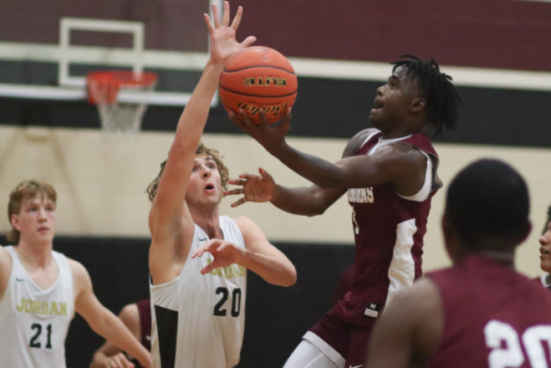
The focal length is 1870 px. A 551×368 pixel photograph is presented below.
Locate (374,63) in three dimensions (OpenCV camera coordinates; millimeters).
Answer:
(1028, -1250, 19432)

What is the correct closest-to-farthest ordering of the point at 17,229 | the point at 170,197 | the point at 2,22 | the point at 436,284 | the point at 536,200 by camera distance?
the point at 436,284 < the point at 170,197 < the point at 17,229 < the point at 2,22 < the point at 536,200

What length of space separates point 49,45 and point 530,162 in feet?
19.9

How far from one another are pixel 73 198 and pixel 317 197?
7899mm

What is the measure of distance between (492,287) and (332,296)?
13.4 m

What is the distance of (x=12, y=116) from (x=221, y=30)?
8.73 metres

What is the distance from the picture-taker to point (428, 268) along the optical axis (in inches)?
759

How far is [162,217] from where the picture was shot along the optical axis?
8.80 meters

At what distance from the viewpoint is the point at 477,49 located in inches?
792

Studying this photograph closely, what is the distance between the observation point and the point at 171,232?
9.00 metres

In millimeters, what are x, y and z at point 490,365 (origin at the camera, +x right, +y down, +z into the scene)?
(551, 464, 4779)

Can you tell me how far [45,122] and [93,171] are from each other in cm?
68

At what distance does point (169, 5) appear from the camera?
17456 mm

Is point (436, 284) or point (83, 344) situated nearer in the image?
point (436, 284)

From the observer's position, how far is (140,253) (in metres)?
17.4

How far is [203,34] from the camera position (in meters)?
17.5

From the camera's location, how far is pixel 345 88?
1925 centimetres

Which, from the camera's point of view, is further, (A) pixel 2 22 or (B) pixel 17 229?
(A) pixel 2 22

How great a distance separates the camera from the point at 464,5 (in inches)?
792

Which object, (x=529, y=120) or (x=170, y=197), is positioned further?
(x=529, y=120)

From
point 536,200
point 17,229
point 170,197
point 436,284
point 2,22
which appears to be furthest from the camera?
point 536,200

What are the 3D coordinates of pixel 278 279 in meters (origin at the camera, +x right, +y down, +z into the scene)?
(0.02, 0.47, 9.25)

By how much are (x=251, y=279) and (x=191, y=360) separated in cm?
876
